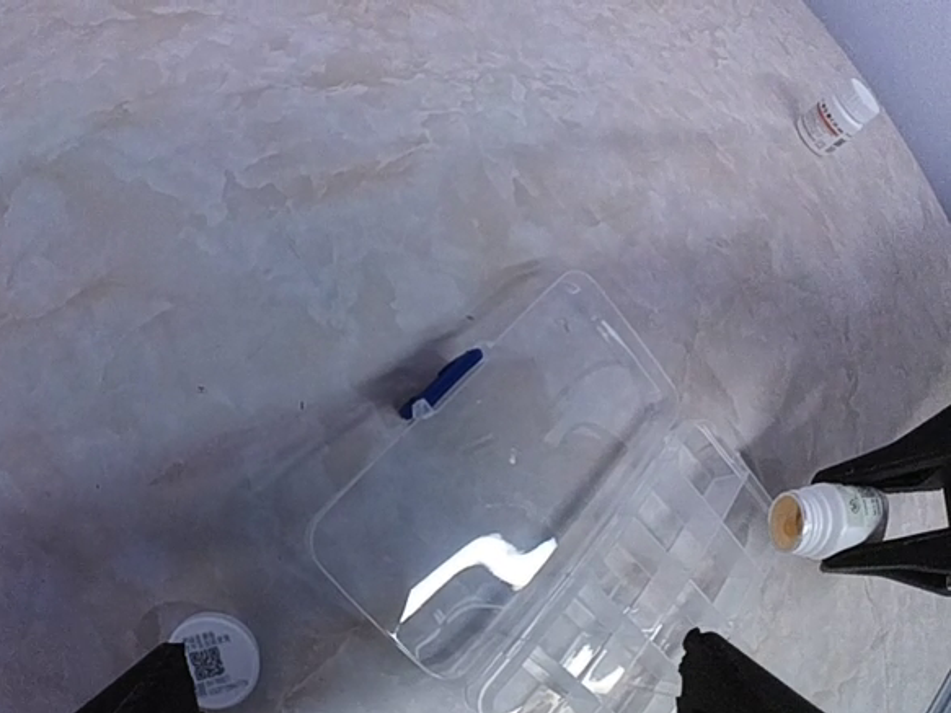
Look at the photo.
Query: If you removed whichever of the small white round cap at <224, 661> or the small white bottle at <837, 118> is further left in the image, which would remain?
Result: the small white bottle
Query: Towing the small white bottle at <837, 118> and the small white round cap at <224, 661> away from the lens together, is the small white bottle at <837, 118> the trailing one?
Result: no
Query: Pulling the small white bottle at <837, 118> toward the side edge of the photo it's farthest from: left or right?
Result: left
Query: Suppose a leash fixed at the camera lets a toy go as far as the small white bottle at <837, 118> at most. Could the toy get to the small white round cap at <224, 661>?
Result: yes
